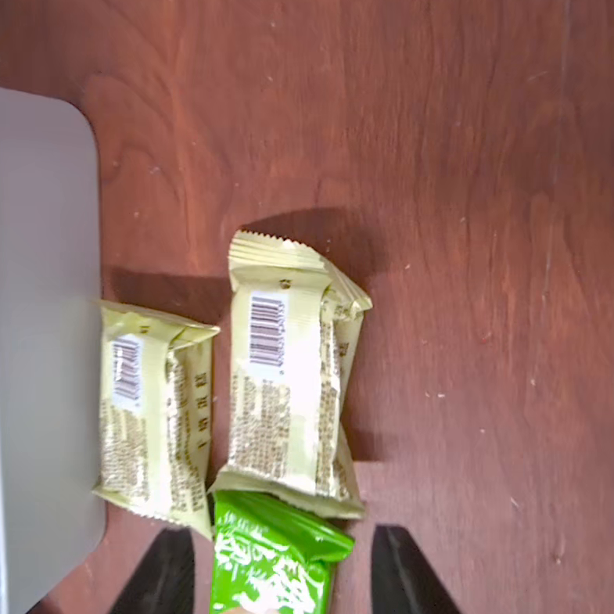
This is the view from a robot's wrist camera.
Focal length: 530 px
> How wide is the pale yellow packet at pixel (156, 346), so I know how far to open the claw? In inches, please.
1.7 in
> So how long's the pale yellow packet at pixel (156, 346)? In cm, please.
7.2 cm
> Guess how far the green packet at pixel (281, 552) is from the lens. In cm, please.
17.7 cm
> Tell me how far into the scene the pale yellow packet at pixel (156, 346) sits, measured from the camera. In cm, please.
18.0 cm
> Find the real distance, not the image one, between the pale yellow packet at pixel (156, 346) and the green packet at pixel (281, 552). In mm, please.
77 mm
